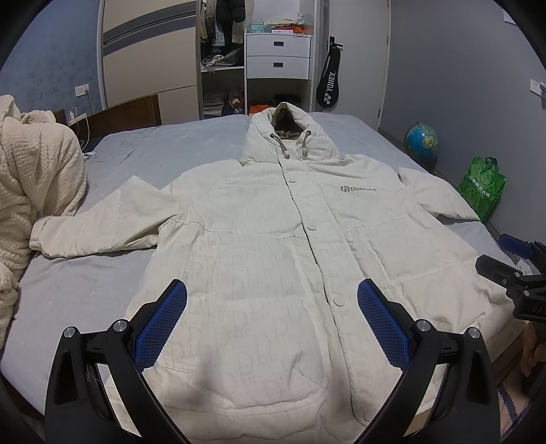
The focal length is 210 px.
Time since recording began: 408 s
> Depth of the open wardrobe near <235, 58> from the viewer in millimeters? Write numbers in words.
one thousand two hundred ninety-nine millimetres
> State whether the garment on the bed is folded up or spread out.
It is spread out flat with its sleeves extended to the sides.
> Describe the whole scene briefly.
A bedroom is seen from above a bed, where a cream hooded jacket is laid out on a grey sheet. Behind the bed are a wardrobe with hanging clothes and a white drawer unit, and a globe and a green bag sit to the right. Black and blue gripper jaws reach in from the bottom of the view.
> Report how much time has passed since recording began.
408 s
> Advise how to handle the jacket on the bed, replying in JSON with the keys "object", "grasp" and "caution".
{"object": "cream hooded jacket", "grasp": "pinch a sleeve end or the hem edge and lift slowly", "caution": "avoid pinching the bed sheet underneath or snagging the front fastening"}
